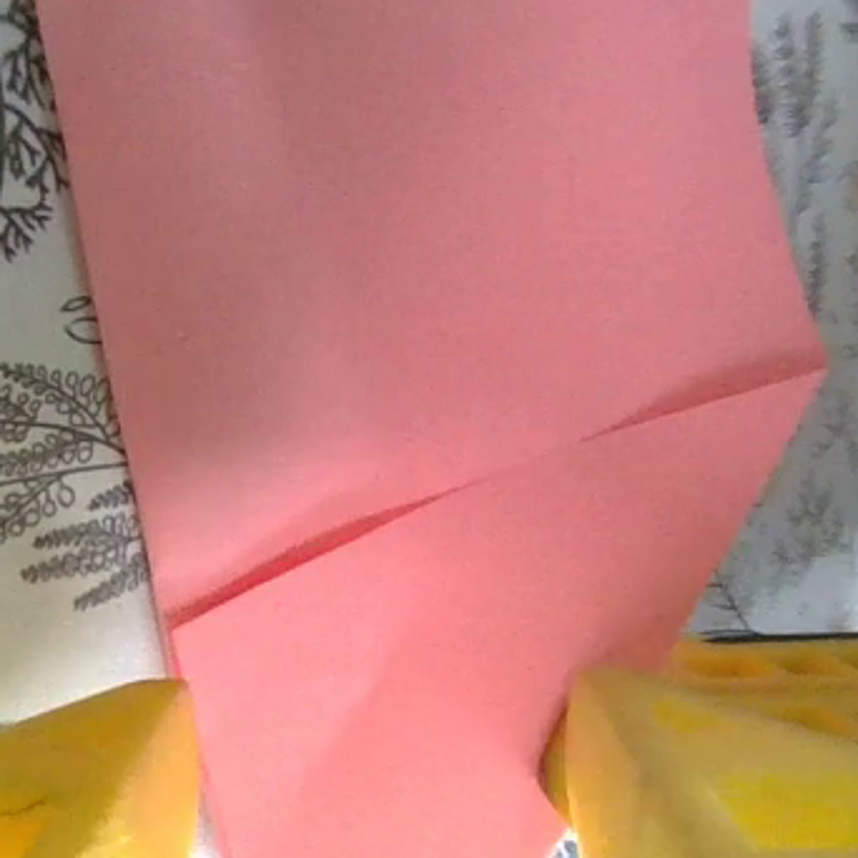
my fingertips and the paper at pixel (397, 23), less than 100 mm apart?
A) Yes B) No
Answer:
A
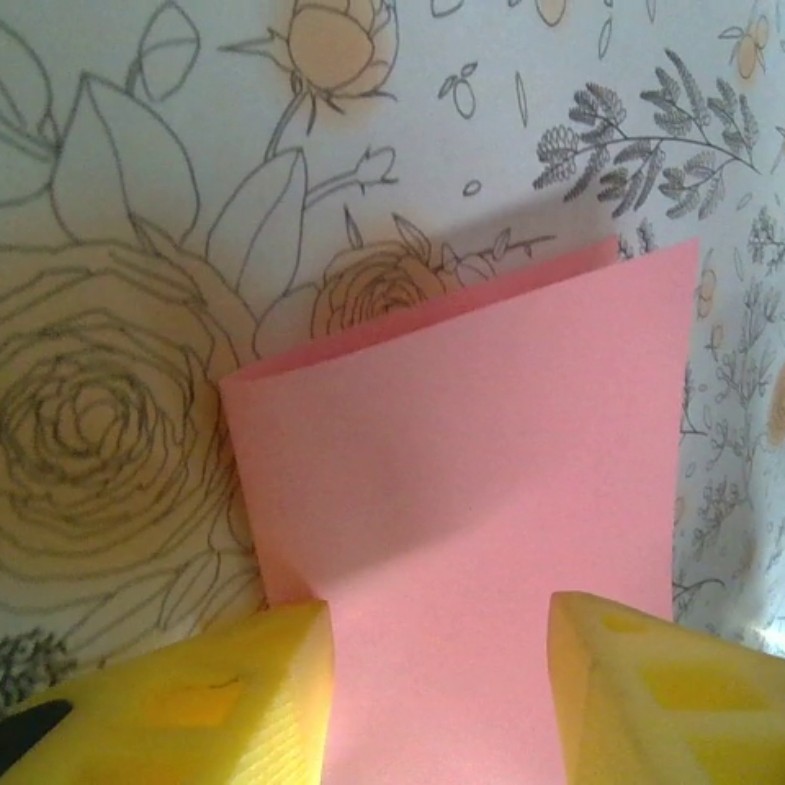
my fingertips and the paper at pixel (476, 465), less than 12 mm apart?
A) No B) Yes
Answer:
A
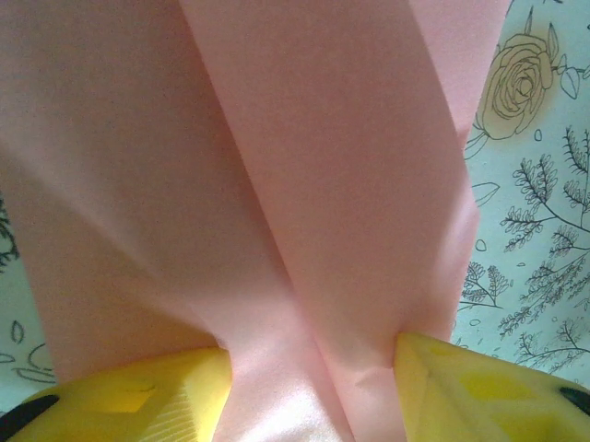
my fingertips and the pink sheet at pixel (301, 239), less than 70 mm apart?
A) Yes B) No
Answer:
A
